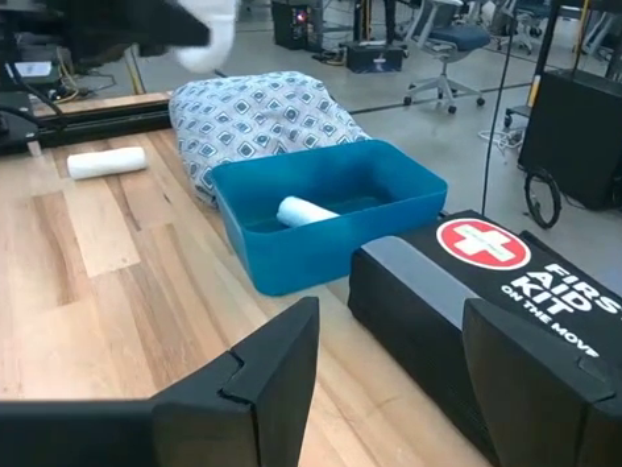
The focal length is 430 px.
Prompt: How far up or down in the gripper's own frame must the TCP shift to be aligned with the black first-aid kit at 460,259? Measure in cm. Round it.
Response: 6 down

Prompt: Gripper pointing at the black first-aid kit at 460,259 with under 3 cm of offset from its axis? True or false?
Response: false

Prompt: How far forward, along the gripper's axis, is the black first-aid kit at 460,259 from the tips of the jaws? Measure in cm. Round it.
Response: 17

